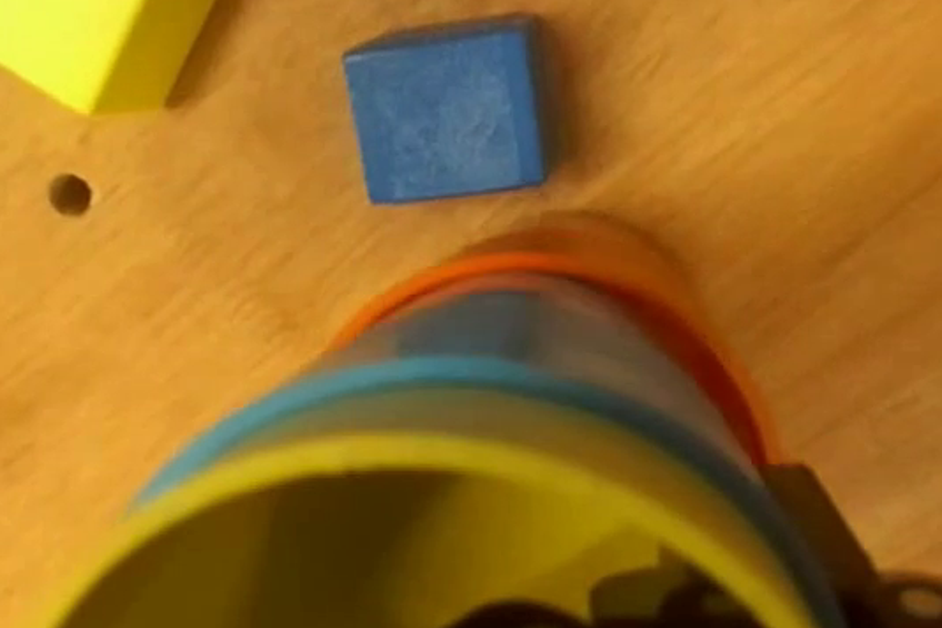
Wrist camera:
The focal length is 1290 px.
<question>Tell me the distance from the viewpoint to the blue cube.</question>
<answer>9.2 inches</answer>
<question>With the gripper opened to 0.7 inches, will the blue cube fit between the fingers? Write 1 for yes and 0 for no.</question>
<answer>0</answer>
